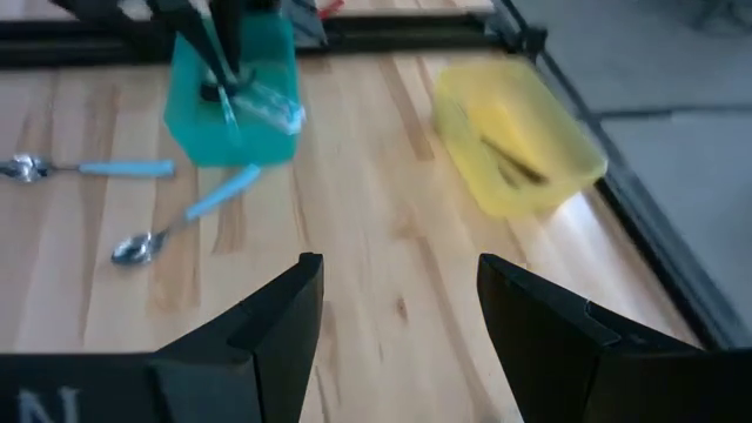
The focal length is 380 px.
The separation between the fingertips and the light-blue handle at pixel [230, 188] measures thirty-two centimetres.
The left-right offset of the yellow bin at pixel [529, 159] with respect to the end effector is eighteen centimetres right.
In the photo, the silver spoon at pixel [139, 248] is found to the left of the gripper.
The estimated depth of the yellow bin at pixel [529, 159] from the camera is forty-seven centimetres.
